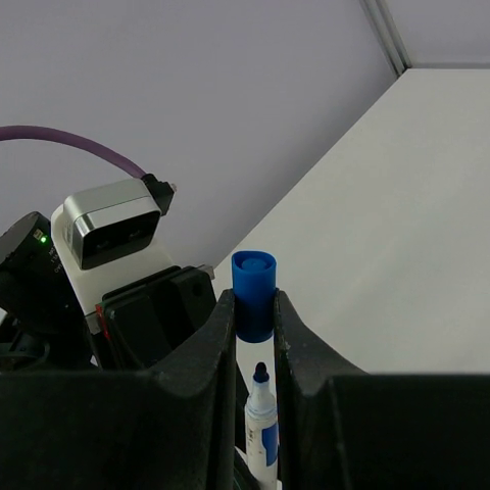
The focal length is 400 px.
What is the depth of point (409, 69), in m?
0.782
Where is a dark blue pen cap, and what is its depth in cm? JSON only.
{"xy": [253, 267], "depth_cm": 13.5}
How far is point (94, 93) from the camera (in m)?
0.609
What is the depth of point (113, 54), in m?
0.600
